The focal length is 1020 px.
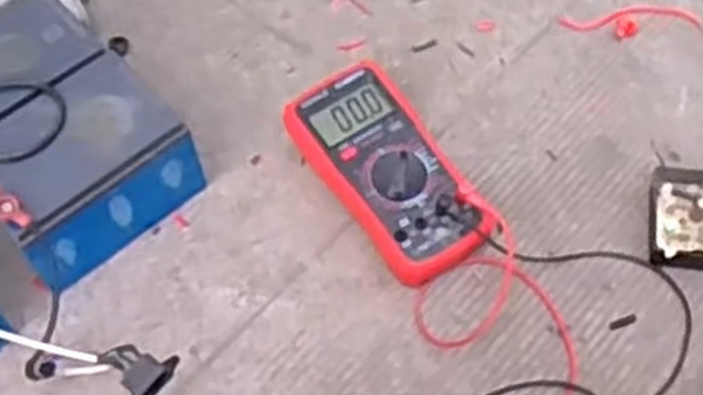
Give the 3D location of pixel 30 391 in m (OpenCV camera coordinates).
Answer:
(-0.239, 0.144, 0.772)

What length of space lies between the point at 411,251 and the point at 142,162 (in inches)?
8.52

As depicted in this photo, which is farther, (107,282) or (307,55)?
(307,55)

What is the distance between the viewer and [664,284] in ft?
2.593

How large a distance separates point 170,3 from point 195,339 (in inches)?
13.60

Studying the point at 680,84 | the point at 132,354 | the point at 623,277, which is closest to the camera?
the point at 132,354

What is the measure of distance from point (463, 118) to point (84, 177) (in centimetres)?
32.2

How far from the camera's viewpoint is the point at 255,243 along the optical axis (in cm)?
83.1

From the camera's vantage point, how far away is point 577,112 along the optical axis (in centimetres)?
87.8

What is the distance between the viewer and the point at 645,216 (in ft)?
2.665

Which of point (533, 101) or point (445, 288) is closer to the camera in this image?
point (445, 288)

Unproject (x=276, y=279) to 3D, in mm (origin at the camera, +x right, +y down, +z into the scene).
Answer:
(-60, 65, 813)

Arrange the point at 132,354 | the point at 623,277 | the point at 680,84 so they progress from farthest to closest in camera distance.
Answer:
1. the point at 680,84
2. the point at 623,277
3. the point at 132,354

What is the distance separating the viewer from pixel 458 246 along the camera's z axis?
2.565 ft

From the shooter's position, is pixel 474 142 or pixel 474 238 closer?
pixel 474 238

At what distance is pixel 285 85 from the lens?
0.914 m

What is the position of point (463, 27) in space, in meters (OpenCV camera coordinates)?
(0.103, -0.157, 0.931)

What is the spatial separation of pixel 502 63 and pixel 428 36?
72 mm

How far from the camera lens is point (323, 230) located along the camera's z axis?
82.9 centimetres

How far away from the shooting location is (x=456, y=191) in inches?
30.93

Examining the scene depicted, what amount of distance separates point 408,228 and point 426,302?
0.198 ft

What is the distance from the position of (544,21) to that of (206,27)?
315 mm

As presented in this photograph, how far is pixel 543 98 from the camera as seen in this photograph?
89.0 centimetres
